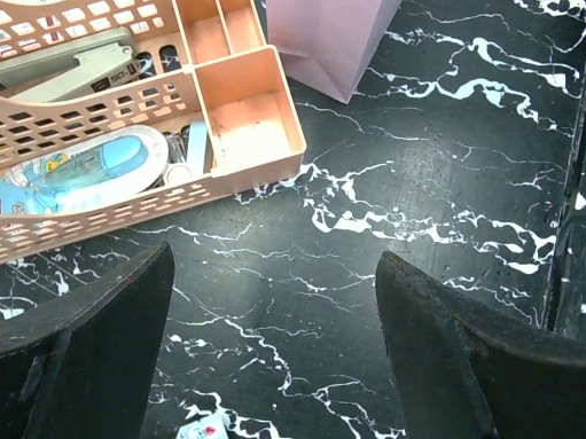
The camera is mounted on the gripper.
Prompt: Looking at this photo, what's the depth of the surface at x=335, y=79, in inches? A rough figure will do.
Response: 15

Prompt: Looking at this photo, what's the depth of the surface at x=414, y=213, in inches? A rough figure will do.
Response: 16

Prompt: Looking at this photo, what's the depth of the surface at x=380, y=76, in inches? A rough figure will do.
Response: 16

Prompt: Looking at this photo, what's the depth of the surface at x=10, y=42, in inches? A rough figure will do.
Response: 14

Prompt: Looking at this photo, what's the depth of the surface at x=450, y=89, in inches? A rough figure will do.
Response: 16

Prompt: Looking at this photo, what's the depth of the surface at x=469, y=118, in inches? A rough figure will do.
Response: 16

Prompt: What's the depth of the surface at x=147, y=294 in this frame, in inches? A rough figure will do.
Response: 5

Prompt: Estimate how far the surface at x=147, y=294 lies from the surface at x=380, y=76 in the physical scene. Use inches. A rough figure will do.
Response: 14

